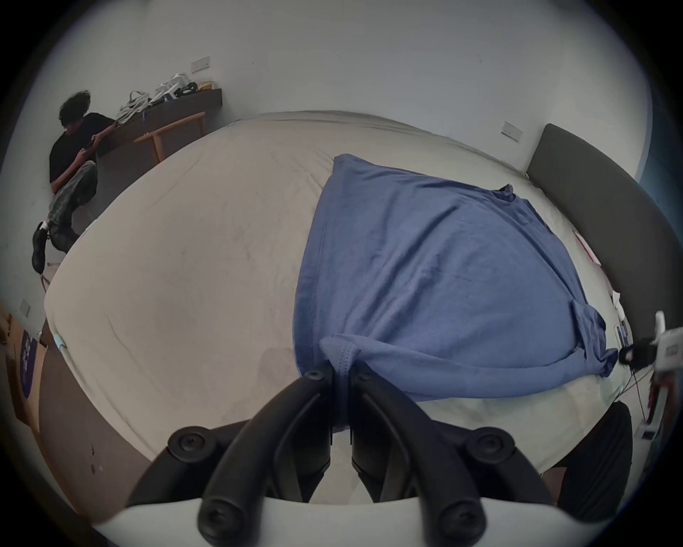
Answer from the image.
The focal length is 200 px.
Between point (414, 342) and point (422, 112), which is at greater depth? Reply in plain English.
=> Point (422, 112) lies farther out.
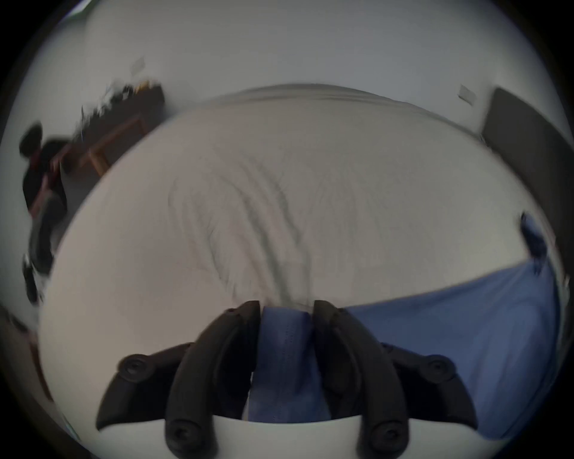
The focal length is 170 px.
Between point (169, 107) and point (275, 266), which is at greater depth? Reply in plain English.
=> Point (169, 107) lies farther out.
